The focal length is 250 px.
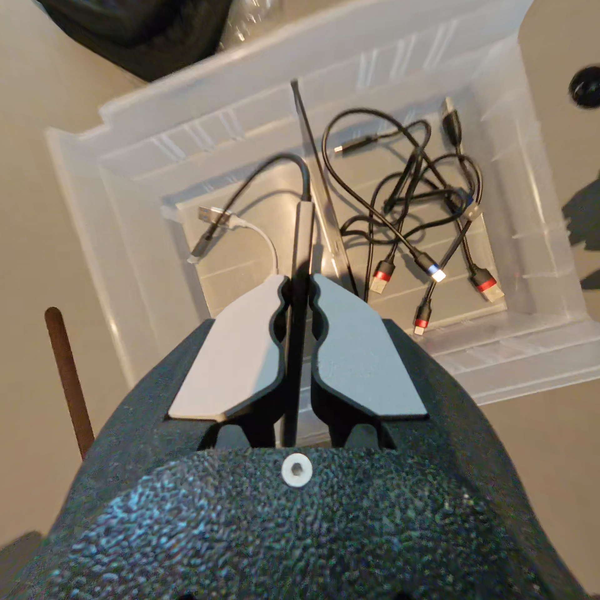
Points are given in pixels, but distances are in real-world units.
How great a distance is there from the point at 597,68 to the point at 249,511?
37.5cm

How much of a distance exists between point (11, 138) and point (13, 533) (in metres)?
0.427

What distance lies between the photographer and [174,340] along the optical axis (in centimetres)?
18.8

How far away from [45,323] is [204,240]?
7.66 inches

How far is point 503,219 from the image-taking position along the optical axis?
20.1 cm

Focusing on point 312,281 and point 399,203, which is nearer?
point 312,281

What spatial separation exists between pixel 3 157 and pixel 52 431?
0.944 feet

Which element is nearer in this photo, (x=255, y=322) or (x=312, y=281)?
(x=255, y=322)

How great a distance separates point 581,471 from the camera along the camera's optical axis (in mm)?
228

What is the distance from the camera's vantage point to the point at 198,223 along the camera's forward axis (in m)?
0.242

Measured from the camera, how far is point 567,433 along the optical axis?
227 mm

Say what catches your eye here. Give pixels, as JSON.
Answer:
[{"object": "clear plastic bin", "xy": [130, 182]}, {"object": "red-collared black cable", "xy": [383, 272]}]

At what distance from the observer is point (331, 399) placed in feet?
0.223

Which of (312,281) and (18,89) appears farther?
(18,89)

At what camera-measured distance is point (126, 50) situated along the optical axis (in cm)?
22.8

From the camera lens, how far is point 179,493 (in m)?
0.046

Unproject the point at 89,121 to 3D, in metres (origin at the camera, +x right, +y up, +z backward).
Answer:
(-0.208, 0.177, -0.249)

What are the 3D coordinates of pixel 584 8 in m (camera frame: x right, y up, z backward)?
(0.231, 0.236, -0.204)
